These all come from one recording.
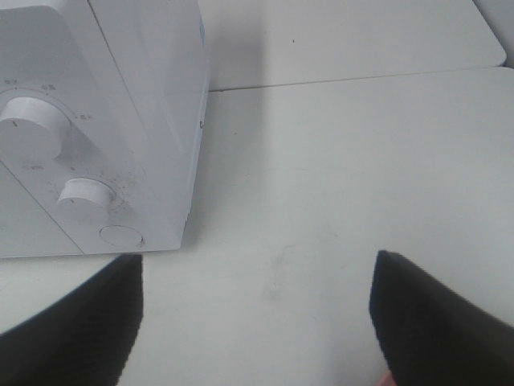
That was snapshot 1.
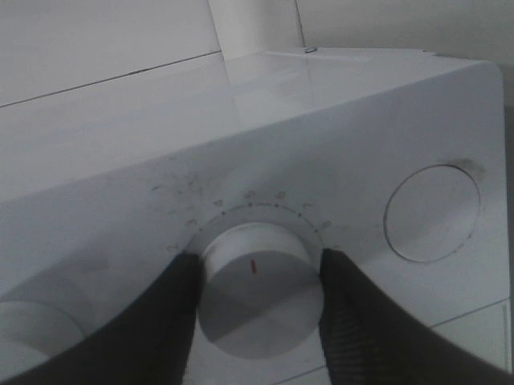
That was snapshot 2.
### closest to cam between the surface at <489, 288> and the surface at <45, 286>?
the surface at <45, 286>

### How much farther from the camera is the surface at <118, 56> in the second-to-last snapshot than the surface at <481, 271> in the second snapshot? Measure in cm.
10.8 centimetres

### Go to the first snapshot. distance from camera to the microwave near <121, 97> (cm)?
25.4 centimetres

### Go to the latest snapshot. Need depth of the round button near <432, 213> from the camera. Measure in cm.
13.5 centimetres

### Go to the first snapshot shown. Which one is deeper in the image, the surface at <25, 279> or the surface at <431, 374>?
the surface at <25, 279>

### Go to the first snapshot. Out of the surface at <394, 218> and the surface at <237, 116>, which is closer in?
the surface at <394, 218>

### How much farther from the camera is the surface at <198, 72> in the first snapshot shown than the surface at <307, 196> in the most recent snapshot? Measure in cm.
34.6 centimetres

